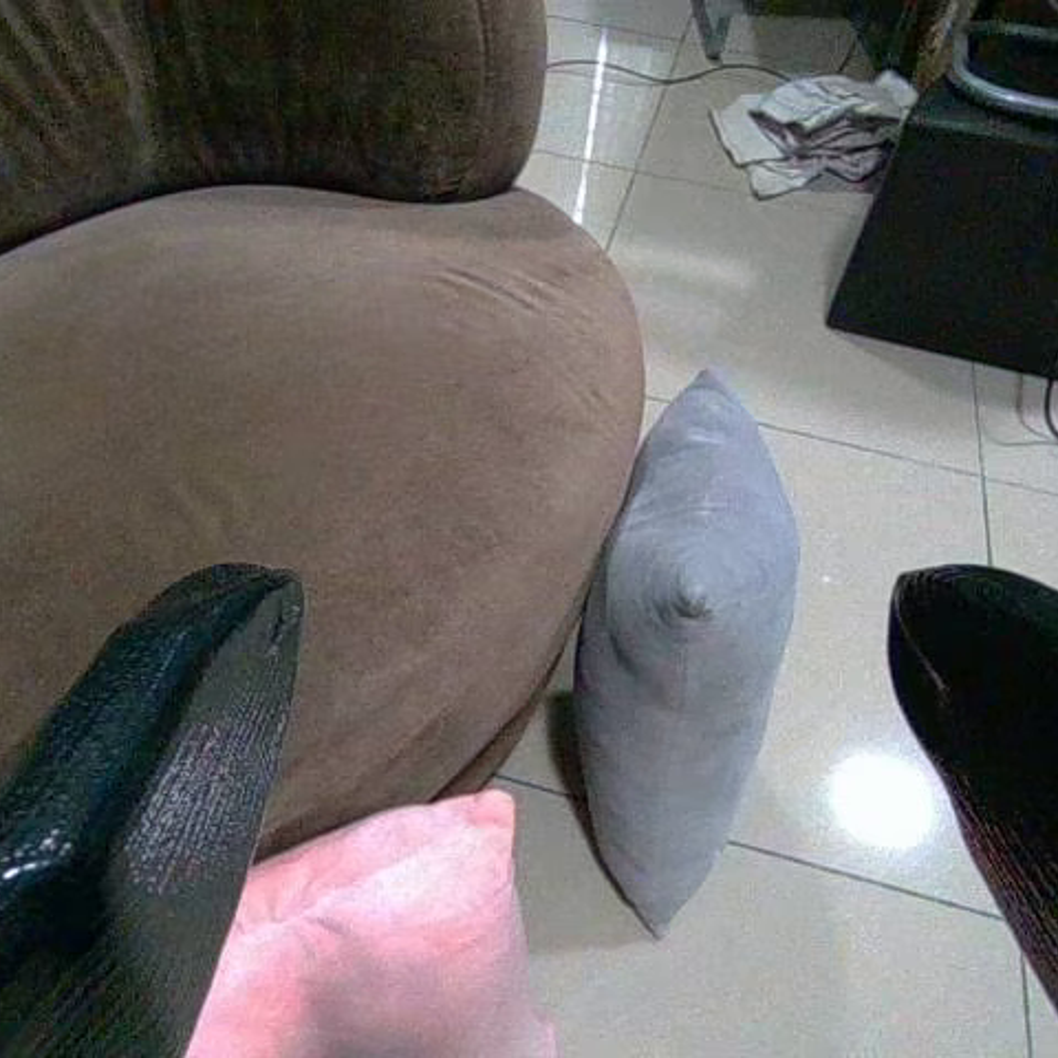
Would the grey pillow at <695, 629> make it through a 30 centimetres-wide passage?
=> yes
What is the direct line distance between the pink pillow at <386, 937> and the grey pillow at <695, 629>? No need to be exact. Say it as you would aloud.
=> twenty-four centimetres
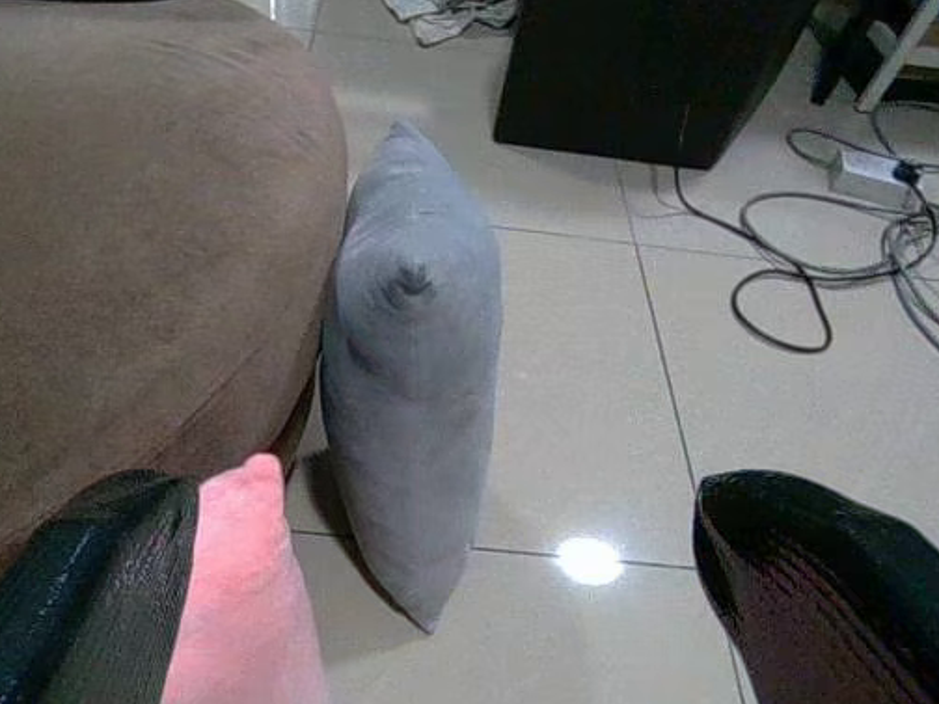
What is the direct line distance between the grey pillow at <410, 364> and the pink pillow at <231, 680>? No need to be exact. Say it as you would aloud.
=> twenty-five centimetres
